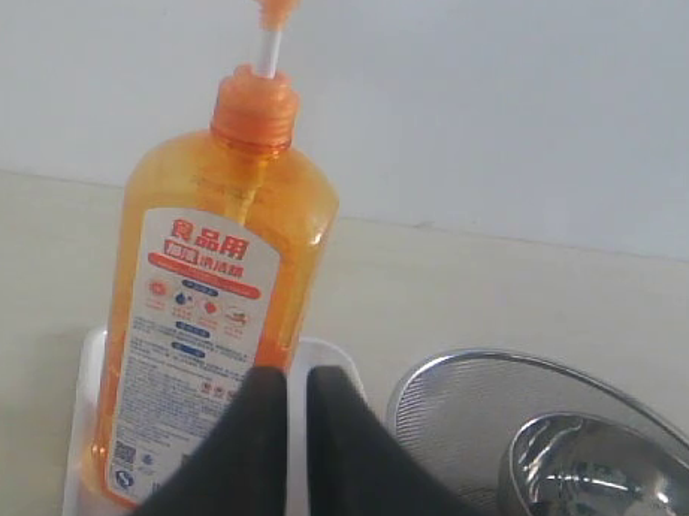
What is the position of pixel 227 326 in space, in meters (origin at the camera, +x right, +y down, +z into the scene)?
(-0.052, 0.031, 0.326)

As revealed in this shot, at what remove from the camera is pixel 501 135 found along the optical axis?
2.509 ft

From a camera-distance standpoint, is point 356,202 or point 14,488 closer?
point 14,488

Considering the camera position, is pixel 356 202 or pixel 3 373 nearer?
pixel 3 373

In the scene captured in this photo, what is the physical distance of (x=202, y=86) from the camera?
648 millimetres

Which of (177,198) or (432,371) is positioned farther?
(432,371)

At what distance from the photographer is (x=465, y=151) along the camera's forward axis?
765 millimetres

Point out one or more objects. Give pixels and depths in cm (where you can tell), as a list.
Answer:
- tray (325, 358)
- bottle (215, 298): 32.0 cm

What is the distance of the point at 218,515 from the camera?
7.1 centimetres

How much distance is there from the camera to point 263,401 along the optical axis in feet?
0.33

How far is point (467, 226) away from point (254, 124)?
553mm

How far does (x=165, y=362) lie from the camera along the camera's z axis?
341 mm

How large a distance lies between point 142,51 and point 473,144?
34.1 cm

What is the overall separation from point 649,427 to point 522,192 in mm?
381

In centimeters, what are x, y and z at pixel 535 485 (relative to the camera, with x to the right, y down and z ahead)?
(11.1, 13.2, 44.0)

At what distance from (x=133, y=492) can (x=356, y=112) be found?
43.1 centimetres

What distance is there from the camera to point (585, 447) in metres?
0.46

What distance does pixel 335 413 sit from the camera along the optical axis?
0.322 ft
